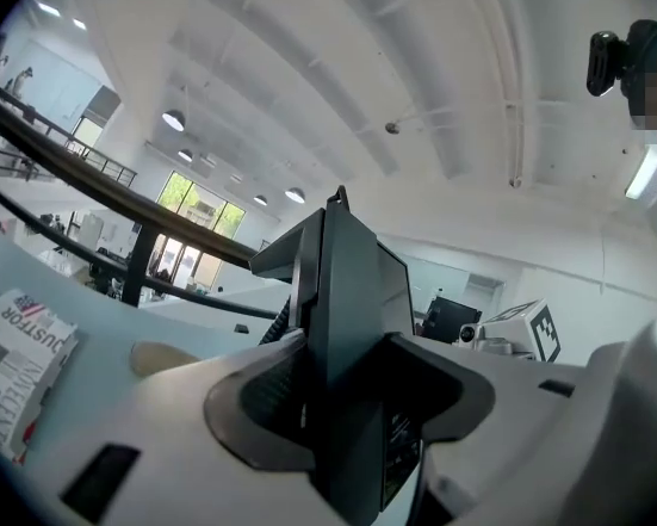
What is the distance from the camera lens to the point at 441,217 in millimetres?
2894

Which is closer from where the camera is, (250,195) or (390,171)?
(390,171)

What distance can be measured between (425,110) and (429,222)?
76.66 inches

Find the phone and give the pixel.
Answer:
(352, 329)

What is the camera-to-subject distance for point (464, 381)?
0.05m

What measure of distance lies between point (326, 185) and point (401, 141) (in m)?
3.06

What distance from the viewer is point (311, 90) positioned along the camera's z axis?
8.193 feet

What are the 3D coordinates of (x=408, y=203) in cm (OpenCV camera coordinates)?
(167.5, -125.8, 344.6)

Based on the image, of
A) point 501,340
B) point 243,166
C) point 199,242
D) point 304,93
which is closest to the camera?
point 501,340

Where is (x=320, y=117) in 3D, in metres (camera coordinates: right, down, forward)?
(-0.240, -3.018, 3.107)

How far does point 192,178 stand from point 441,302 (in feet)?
24.84

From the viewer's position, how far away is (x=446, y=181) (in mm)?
2970

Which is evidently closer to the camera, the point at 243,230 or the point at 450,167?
the point at 450,167

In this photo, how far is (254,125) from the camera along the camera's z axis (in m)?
3.76

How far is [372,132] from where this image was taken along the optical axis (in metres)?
3.03

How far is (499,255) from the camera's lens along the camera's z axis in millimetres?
2094

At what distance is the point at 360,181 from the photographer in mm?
4521

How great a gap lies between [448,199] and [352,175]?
2737 mm
